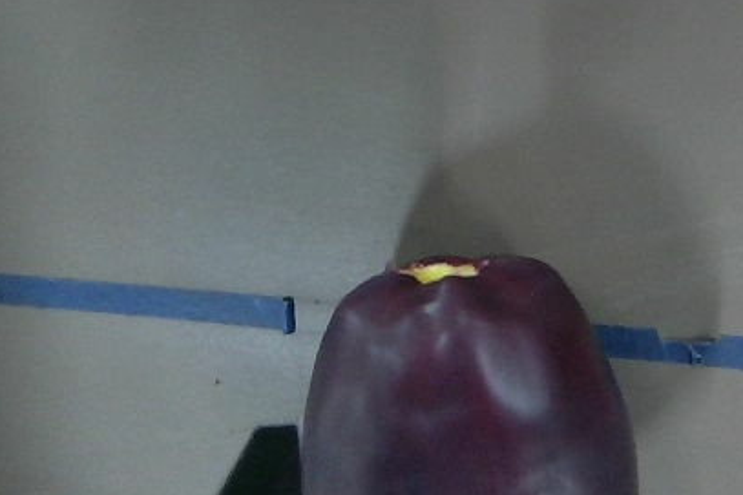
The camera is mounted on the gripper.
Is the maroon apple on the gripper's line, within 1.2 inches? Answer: Yes.
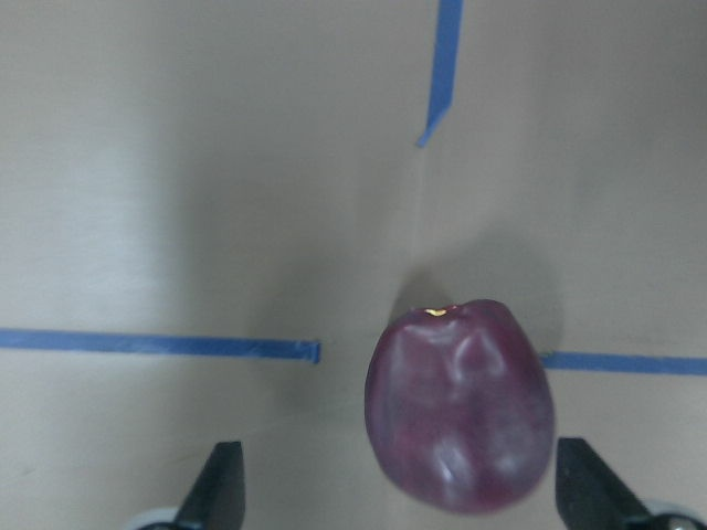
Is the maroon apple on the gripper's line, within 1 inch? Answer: No.
